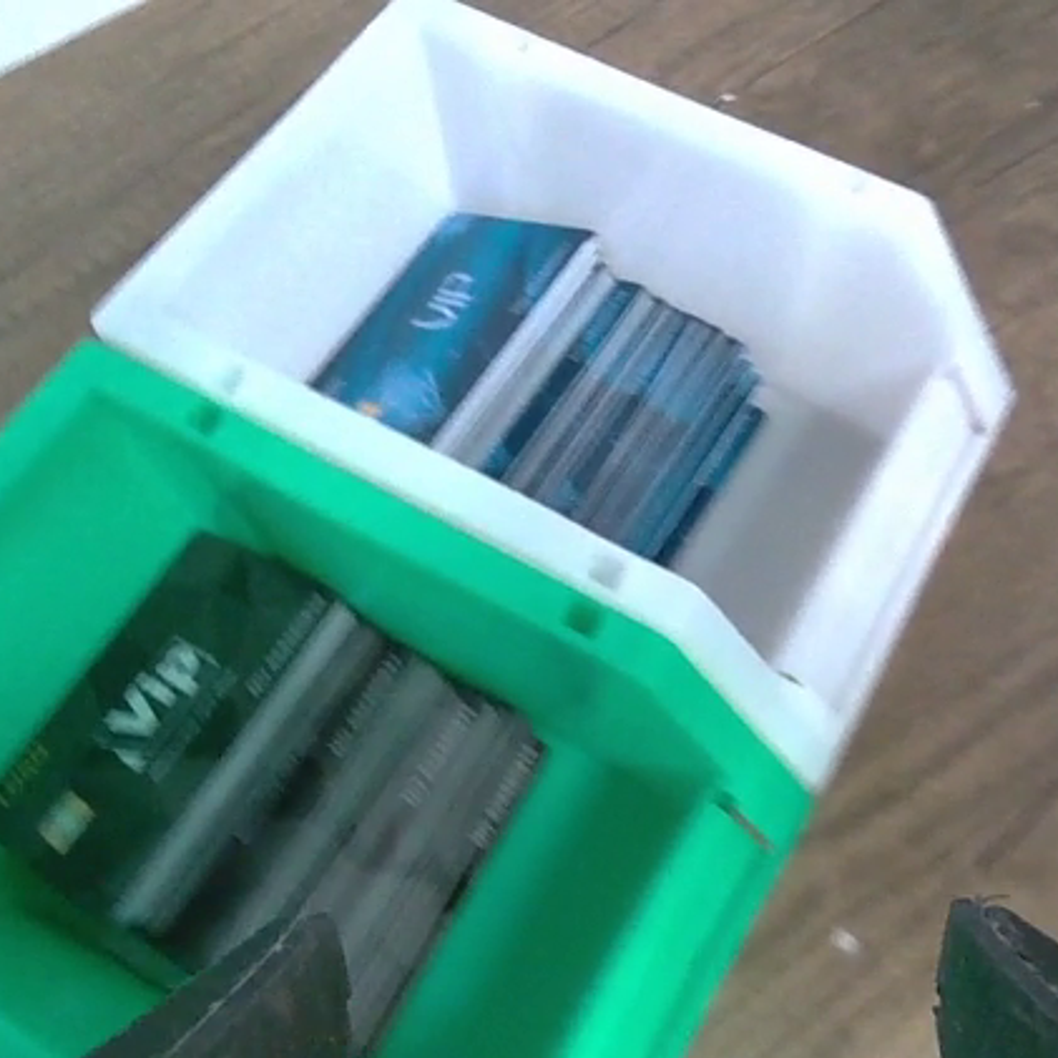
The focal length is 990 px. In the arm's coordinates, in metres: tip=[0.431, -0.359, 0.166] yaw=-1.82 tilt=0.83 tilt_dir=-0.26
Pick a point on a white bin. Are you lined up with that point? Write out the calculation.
White bin: pixel (453, 111)
Going straight down, the gripper lands at: (638, 999)
Offset right in the image ≈ -0.048 m
Offset up in the image ≈ 0.220 m
Image right, in the arm's axes = (cos(yaw), sin(yaw)) = (cos(-1.82), sin(-1.82)) = (-0.247, -0.969)
Image up, in the arm's axes = (-sin(yaw), cos(yaw)) = (0.969, -0.247)
Move = offset right * image right + offset up * image up = -0.048 * (-0.247, -0.969) + 0.220 * (0.969, -0.247) = (0.225, -0.008) m
Target = tip + move = (0.431, -0.359) + (0.225, -0.008) = (0.656, -0.367) m
Length of the move = sqrt(0.225^2 + (-0.008)^2) = 0.225 m
Lined up (within 0.02 m)? 0.225 >= 0.02, so no
